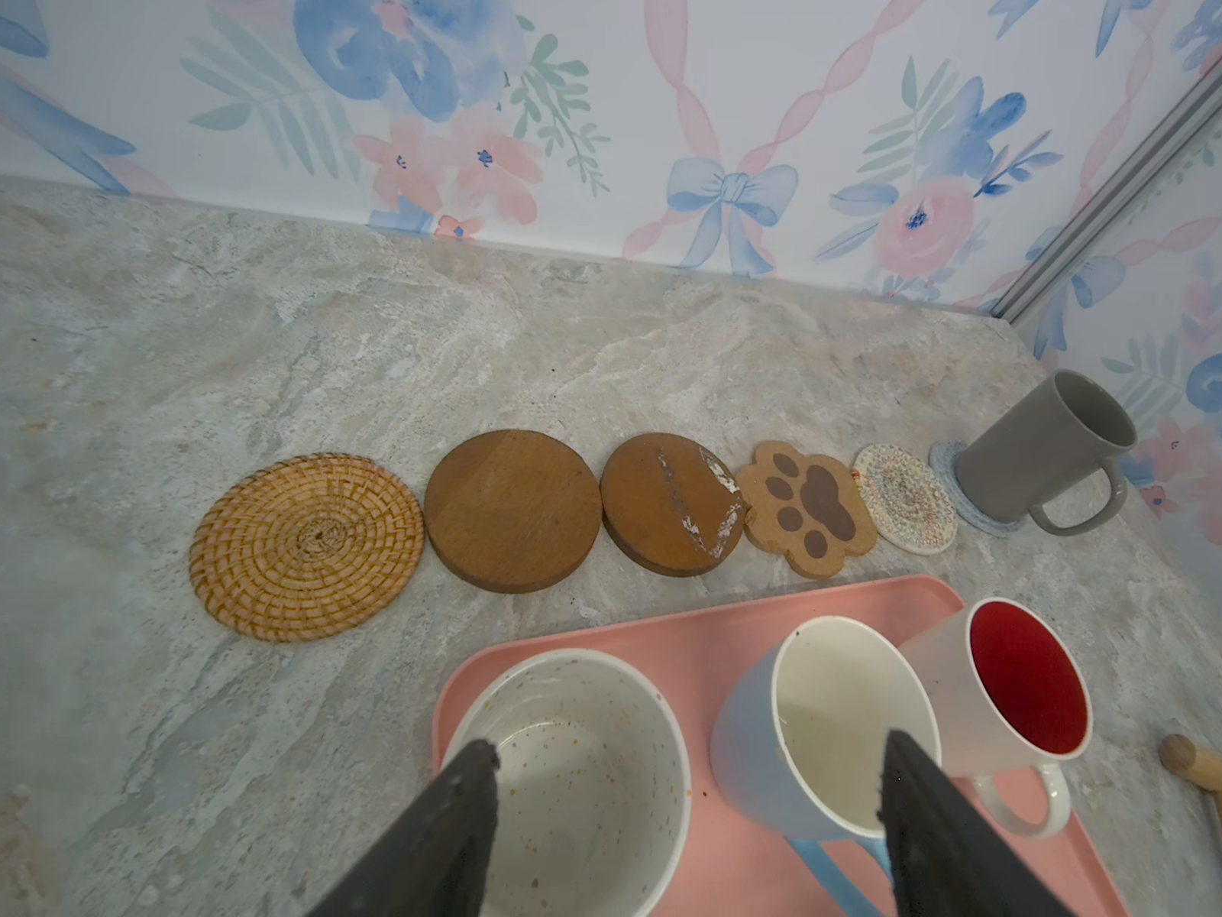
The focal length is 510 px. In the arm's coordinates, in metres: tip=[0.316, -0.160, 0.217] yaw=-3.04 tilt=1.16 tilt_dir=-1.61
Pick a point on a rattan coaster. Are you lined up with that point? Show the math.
Rattan coaster: at (308, 545)
Spot straight below the gripper: (551, 846)
Offset right in the image ≈ -0.149 m
Offset up in the image ≈ 0.122 m
Image right, in the arm's axes = (cos(yaw), sin(yaw)) = (cos(-3.04), sin(-3.04)) = (-0.995, -0.101)
Image up, in the arm's axes = (-sin(yaw), cos(yaw)) = (0.101, -0.995)
Move = offset right × image right + offset up × image up = -0.149 × (-0.995, -0.101) + 0.122 × (0.101, -0.995) = (0.161, -0.106) m
Target = tip + move = (0.316, -0.160) + (0.161, -0.106) = (0.477, -0.266) m
Distance to move = √(0.161² + (-0.106)²) = 0.193 m
Lined up (within 0.02 m)? 0.193 ≥ 0.02, so no
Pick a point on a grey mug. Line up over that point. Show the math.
Grey mug: at (1067, 431)
Spot straight below the gripper: (551, 846)
Offset right in the image ≈ 0.354 m
Offset up in the image ≈ 0.255 m
Image right, in the arm's axes = (cos(yaw), sin(yaw)) = (cos(-3.04), sin(-3.04)) = (-0.995, -0.101)
Image up, in the arm's axes = (-sin(yaw), cos(yaw)) = (0.101, -0.995)
Move = offset right × image right + offset up × image up = 0.354 × (-0.995, -0.101) + 0.255 × (0.101, -0.995) = (-0.326, -0.289) m
Target = tip + move = (0.316, -0.160) + (-0.326, -0.289) = (-0.010, -0.449) m
Distance to move = √((-0.326)² + (-0.289)²) = 0.436 m
Lined up before the move (within 0.02 m)? 0.436 ≥ 0.02, so no
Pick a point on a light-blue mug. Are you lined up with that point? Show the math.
Light-blue mug: at (832, 689)
Spot straight below the gripper: (551, 846)
Offset right in the image ≈ 0.130 m
Offset up in the image ≈ 0.063 m
Image right, in the arm's axes = (cos(yaw), sin(yaw)) = (cos(-3.04), sin(-3.04)) = (-0.995, -0.101)
Image up, in the arm's axes = (-sin(yaw), cos(yaw)) = (0.101, -0.995)
Move = offset right × image right + offset up × image up = 0.130 × (-0.995, -0.101) + 0.063 × (0.101, -0.995) = (-0.123, -0.076) m
Target = tip + move = (0.316, -0.160) + (-0.123, -0.076) = (0.193, -0.236) m
Distance to move = √((-0.123)² + (-0.076)²) = 0.145 m
Lined up (within 0.02 m)? 0.145 ≥ 0.02, so no
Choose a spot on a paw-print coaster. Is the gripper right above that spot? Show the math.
Paw-print coaster: at (807, 520)
Spot straight below the gripper: (551, 846)
Offset right in the image ≈ 0.164 m
Offset up in the image ≈ 0.197 m
Image right, in the arm's axes = (cos(yaw), sin(yaw)) = (cos(-3.04), sin(-3.04)) = (-0.995, -0.101)
Image up, in the arm's axes = (-sin(yaw), cos(yaw)) = (0.101, -0.995)
Move = offset right × image right + offset up × image up = 0.164 × (-0.995, -0.101) + 0.197 × (0.101, -0.995) = (-0.143, -0.213) m
Target = tip + move = (0.316, -0.160) + (-0.143, -0.213) = (0.173, -0.373) m
Distance to move = √((-0.143)² + (-0.213)²) = 0.257 m
Lined up (within 0.02 m)? 0.257 ≥ 0.02, so no
